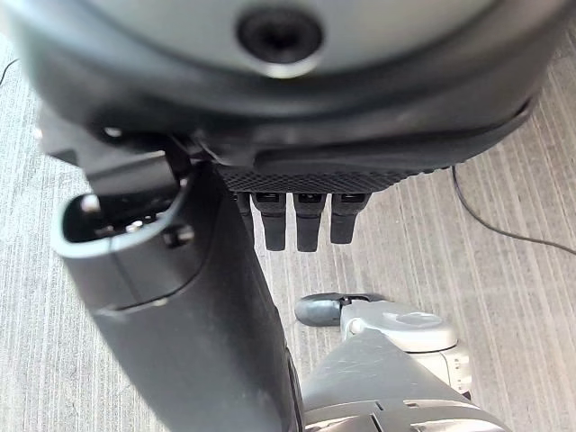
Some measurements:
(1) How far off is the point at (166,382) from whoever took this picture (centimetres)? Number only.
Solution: 5.2
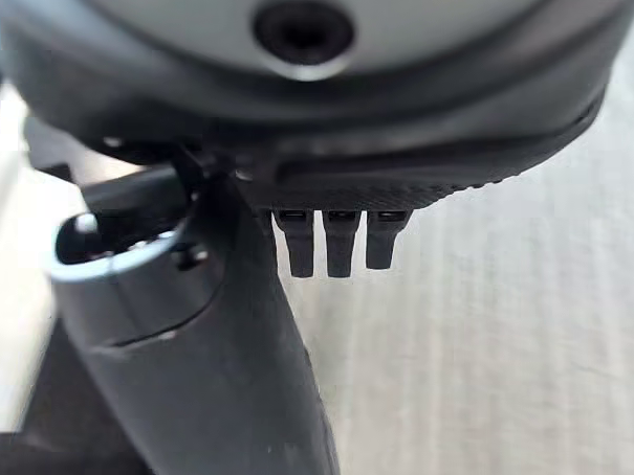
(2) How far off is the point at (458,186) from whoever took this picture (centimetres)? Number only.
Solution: 6.9
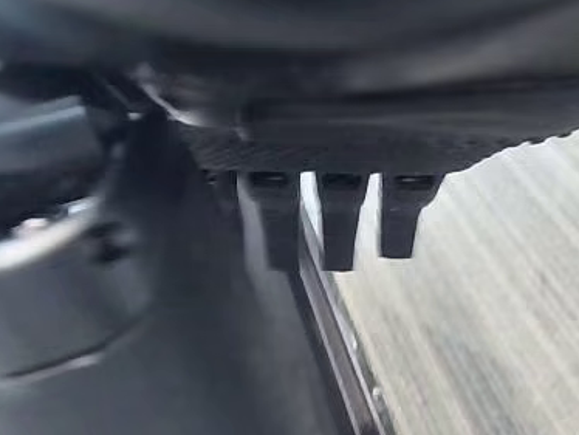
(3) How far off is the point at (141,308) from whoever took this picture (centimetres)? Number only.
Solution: 6.5
